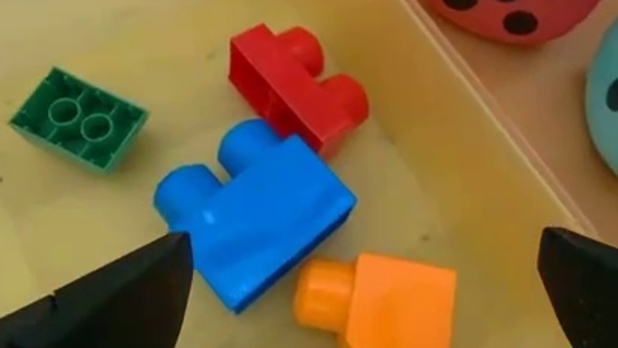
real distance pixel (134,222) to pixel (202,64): 9 cm
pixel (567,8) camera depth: 22 cm
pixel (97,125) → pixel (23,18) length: 6 cm
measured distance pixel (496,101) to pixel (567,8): 5 cm
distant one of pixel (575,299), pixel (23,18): Pixel (23,18)
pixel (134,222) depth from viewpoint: 22 cm
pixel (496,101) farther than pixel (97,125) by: 4 cm
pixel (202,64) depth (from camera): 25 cm
